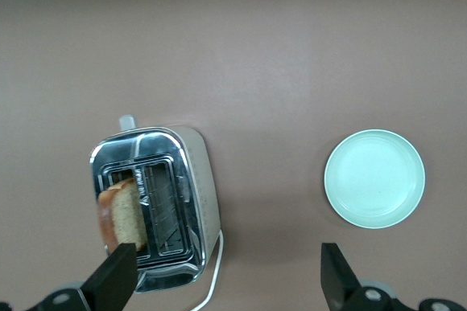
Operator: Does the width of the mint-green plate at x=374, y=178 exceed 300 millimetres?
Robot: No
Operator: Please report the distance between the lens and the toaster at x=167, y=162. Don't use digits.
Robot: Four hundred sixty-nine millimetres
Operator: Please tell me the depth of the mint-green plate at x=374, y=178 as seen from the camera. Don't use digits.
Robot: Six hundred thirty-three millimetres
